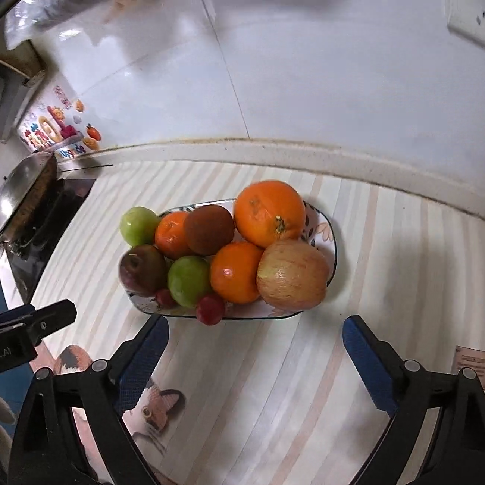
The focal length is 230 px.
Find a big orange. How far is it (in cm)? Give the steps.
Pixel: (234, 266)
Edges: (232, 303), (238, 242)
Span in the image = sqrt((238 - 232)**2 + (303 - 242)**2) = 61 px
Actual span ~ 5.8 cm
Distance = focal length * actual span / span in the image = 230 * 5.8 / 61 = 21.9 cm
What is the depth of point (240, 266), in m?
0.211
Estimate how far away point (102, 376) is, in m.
0.063
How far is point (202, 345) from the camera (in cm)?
24.5
